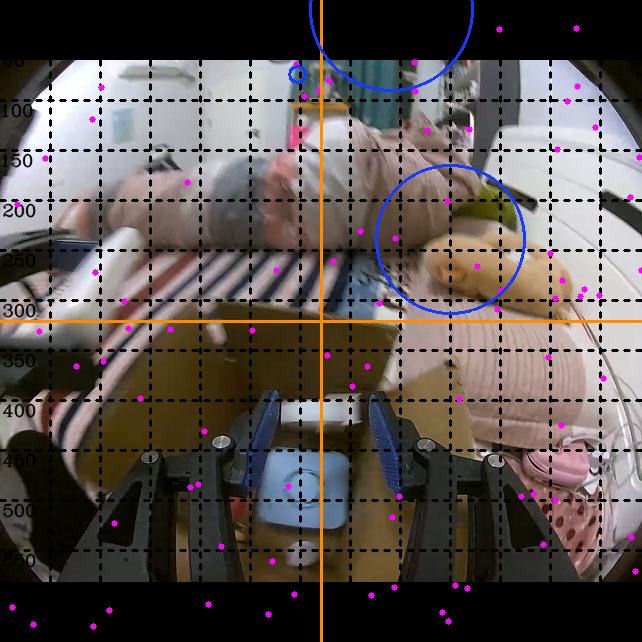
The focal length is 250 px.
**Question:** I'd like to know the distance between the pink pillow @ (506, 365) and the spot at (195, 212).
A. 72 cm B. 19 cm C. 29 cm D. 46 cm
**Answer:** A

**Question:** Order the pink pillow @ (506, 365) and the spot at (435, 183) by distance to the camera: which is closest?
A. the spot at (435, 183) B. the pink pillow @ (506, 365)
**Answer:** B

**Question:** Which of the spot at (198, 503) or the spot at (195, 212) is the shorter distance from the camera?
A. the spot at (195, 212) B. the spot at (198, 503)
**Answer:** B

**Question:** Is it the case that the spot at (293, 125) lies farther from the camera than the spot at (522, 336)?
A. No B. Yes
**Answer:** B

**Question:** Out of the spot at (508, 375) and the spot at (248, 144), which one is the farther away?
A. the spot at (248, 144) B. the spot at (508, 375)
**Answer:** A

